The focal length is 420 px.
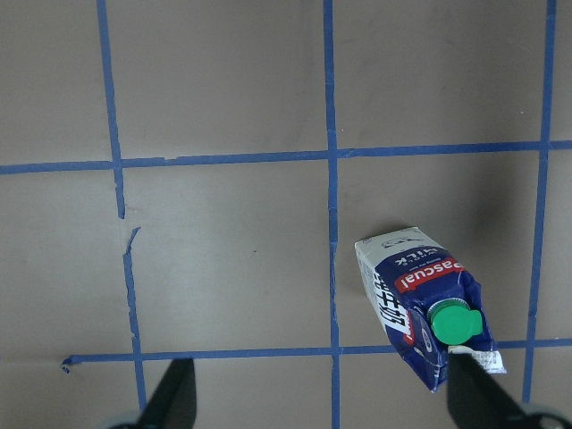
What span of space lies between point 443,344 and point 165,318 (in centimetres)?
33.0

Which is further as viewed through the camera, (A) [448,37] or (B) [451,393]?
(A) [448,37]

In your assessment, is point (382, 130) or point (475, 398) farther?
point (382, 130)

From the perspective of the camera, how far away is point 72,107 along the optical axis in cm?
46.1

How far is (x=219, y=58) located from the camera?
450 millimetres

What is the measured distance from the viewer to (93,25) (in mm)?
445

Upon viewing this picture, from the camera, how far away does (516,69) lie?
447 millimetres

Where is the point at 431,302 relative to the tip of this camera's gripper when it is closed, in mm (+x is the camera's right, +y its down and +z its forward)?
(94, 7, 146)

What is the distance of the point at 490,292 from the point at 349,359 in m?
0.187

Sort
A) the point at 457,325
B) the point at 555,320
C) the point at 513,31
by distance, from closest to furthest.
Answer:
the point at 457,325, the point at 513,31, the point at 555,320

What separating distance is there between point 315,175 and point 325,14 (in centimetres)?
17.1

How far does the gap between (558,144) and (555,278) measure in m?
0.157

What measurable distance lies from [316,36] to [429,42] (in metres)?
0.120

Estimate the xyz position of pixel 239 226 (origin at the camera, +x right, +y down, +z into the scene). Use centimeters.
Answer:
(-5.6, 1.4, 48.3)

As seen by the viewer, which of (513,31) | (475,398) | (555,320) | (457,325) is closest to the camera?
(475,398)

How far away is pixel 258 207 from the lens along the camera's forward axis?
0.479 meters

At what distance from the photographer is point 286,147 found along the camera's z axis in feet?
1.529

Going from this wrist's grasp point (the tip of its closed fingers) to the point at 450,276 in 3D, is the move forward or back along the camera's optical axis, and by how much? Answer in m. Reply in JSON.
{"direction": "forward", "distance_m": 0.152}

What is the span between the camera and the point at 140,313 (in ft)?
1.654

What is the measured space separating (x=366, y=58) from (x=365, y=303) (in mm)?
279

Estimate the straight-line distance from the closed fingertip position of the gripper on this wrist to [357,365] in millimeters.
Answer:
382

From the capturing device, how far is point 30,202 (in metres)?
0.481

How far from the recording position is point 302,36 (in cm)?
44.5

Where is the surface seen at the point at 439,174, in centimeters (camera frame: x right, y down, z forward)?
(17.1, -4.5, 46.9)

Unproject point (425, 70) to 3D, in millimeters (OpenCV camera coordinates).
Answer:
(149, -156, 449)

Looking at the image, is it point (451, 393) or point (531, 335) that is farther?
point (531, 335)

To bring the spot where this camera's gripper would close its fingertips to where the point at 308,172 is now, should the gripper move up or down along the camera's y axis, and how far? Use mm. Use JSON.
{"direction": "up", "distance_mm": 105}
